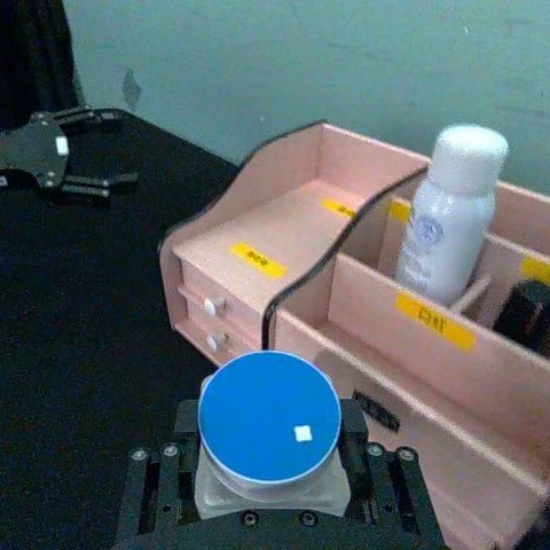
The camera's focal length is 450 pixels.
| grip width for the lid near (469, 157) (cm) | 3.5 |
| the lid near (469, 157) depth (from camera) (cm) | 22.7 |
